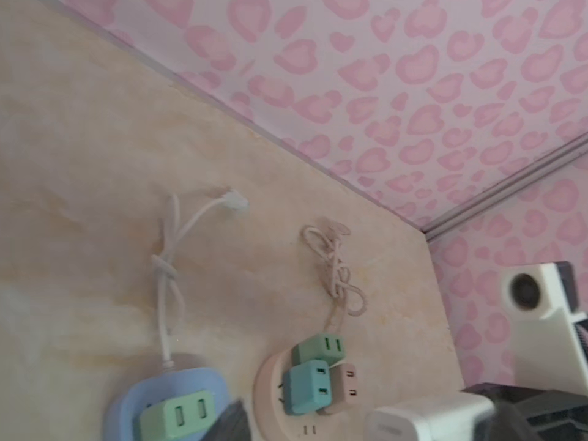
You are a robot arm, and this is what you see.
**i need the depth for the surface at (x=490, y=80)
A. 0.647 metres B. 1.235 metres C. 2.358 metres**
A.

**Taking depth into account, what's the distance between the surface at (x=72, y=299) and the surface at (x=490, y=80)?
A. 1.097 metres B. 0.646 metres C. 0.380 metres D. 0.224 metres**
B.

**depth from camera for the surface at (x=72, y=299)
A. 0.387 metres B. 0.206 metres**
A.

**distance camera the surface at (x=501, y=13)
A. 2.497 metres B. 0.915 metres C. 0.554 metres D. 1.511 metres**
C.

**From this vantage point, how far off is the surface at (x=213, y=299)?
A. 0.919 metres B. 0.481 metres**
B.

**Which is farther out, the surface at (x=443, y=367) or the surface at (x=11, y=381)?
A. the surface at (x=443, y=367) B. the surface at (x=11, y=381)**
A.

**Distance of the surface at (x=11, y=381) relative to the surface at (x=443, y=367)?
A. 0.651 metres B. 0.111 metres C. 0.200 metres D. 0.360 metres**
A.

**So is the surface at (x=432, y=2) further from the camera than 0.24 metres, would you say?
A. No B. Yes**
B.

